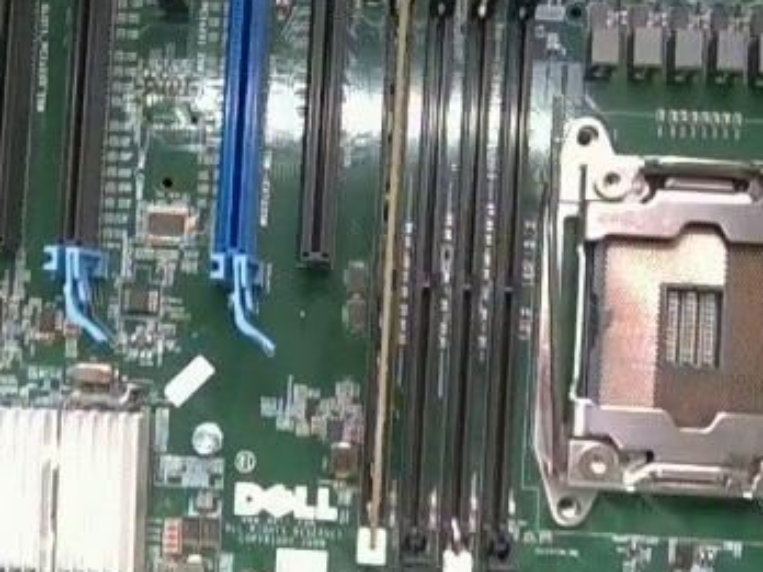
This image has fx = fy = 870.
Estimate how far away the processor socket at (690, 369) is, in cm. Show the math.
Real span ≈ 8.2 cm
Endpoints: (685, 491), (701, 160)
Span in the image = √((701 - 685)² + (491 - 160)²) = 331 px
Depth = focal length × real span / span in the image = 870 × 8.2 / 331 = 21.6 cm
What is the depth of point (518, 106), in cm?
21.9
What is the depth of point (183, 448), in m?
0.222
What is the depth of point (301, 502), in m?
0.220
